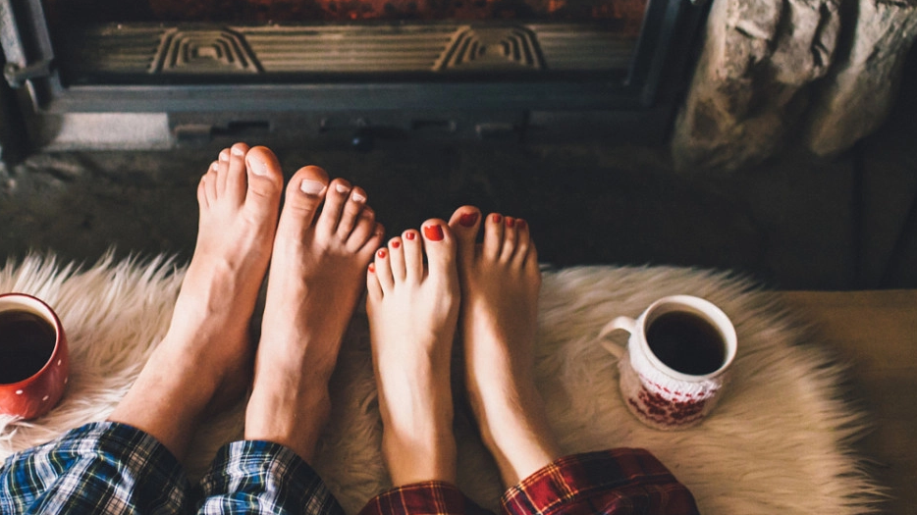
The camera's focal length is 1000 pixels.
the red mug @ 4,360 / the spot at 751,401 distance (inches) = 24
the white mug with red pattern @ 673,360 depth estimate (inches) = 31
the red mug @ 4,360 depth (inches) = 31
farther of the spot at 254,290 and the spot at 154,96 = spot at 154,96
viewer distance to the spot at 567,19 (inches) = 39
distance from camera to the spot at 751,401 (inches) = 32
